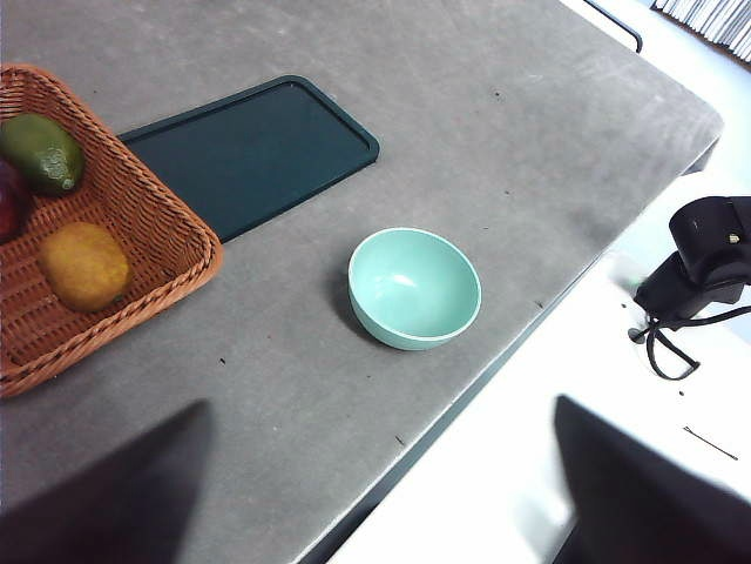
Is the teal bowl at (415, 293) on the left or right of the gripper as seen in the photo?
right
which direction should the robot hand go, and how much, to face the green fruit at (35, 143) straight on
(Unit: centimeters)
left 28.6 cm and up 2.4 cm
What is the forward (approach-axis) distance from the jaw tips to the green fruit at (35, 143)? (Unit: centimeters)
approximately 34.4 cm
what sideways move puts the gripper in line with the wicker basket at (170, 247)? (Unit: centimeters)
left 17.8 cm
